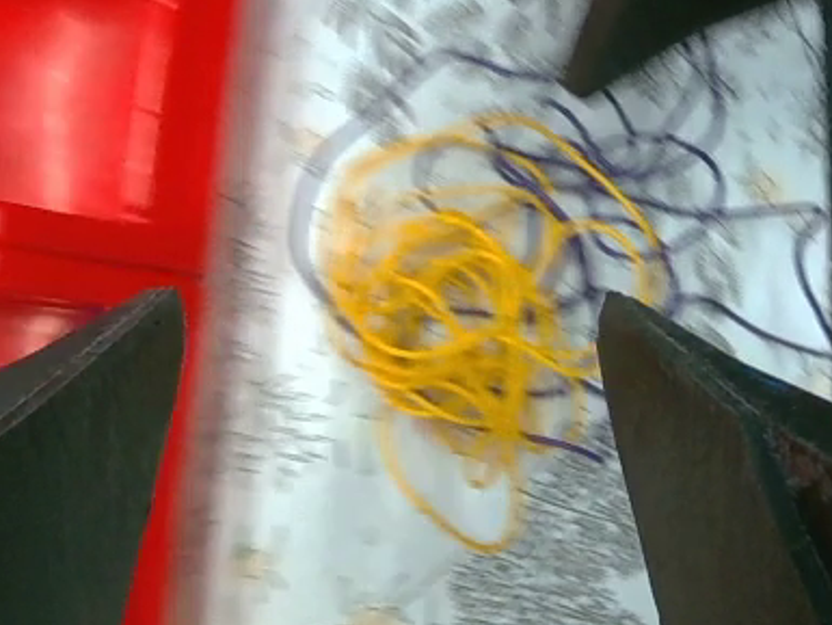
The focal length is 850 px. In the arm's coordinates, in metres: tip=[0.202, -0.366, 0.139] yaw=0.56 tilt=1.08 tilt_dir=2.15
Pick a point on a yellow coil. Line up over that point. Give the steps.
Yellow coil: pixel (394, 267)
Going straight down, the gripper lands at: (405, 343)
Error right in the picture ~ -0.005 m
Error up in the picture ~ 0.024 m
Picture right, in the arm's axes = (cos(yaw), sin(yaw)) = (cos(0.56), sin(0.56)) = (0.847, 0.531)
Picture up, in the arm's axes = (-sin(yaw), cos(yaw)) = (-0.531, 0.847)
Move = error right * picture right + error up * picture up = -0.005 * (0.847, 0.531) + 0.024 * (-0.531, 0.847) = (-0.017, 0.018) m
Target = tip + move = (0.202, -0.366) + (-0.017, 0.018) = (0.185, -0.348) m
Distance to move = sqrt((-0.017)**2 + 0.018**2) = 0.025 m
Lined up before moving (within 0.02 m)? 0.025 >= 0.02, so no
